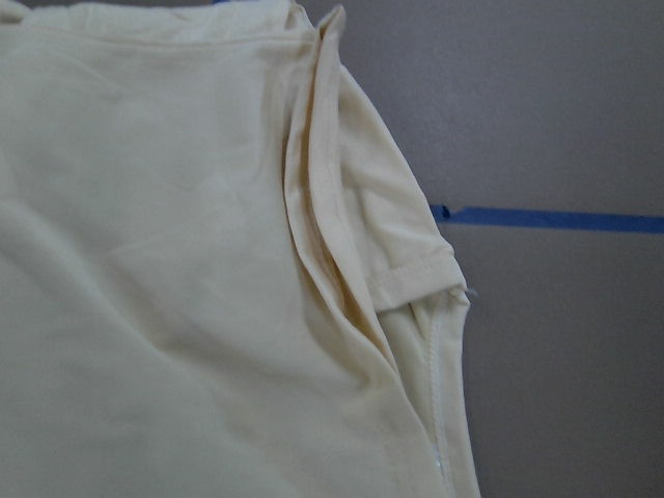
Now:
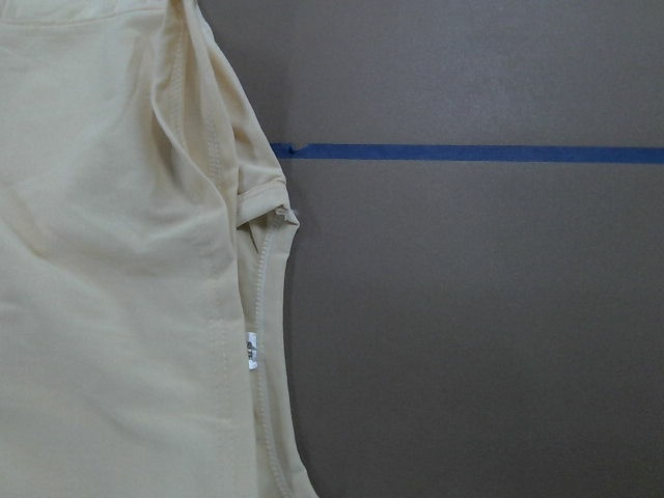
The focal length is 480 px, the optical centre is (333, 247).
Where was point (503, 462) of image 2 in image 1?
out of view
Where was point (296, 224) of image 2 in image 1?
[466, 304]
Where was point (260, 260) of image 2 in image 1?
[430, 350]
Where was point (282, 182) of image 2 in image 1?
[451, 253]
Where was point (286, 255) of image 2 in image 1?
[460, 343]
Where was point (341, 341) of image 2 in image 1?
[534, 447]
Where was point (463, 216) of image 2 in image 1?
[643, 295]
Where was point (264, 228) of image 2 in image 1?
[428, 308]
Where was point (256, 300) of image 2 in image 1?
[430, 398]
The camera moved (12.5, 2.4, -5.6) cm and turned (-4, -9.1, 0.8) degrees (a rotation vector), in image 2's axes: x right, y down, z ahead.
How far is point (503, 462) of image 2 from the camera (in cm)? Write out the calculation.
In image 1: out of view, so can't triangulate
Depth ≈ 24.7 cm
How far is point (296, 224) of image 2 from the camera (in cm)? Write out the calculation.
In image 1: (466, 304)
Lens distortion: small
Corrected for the turn = (466, 304) rotated by (4, 9.1, -0.8) degrees = (552, 270)
Shift in x = 552 − 296 = 256 px
Pixels from centre = 552 − 333 = 219 px
Depth = (focal length × move right − pixels from centre × move ahead) / shift = (480 × 12.5 − 219 × (-5.6)) / 256 = (6000 − (-1226.4)) / 256 = 7226.4 / 256 = 28.2 cm
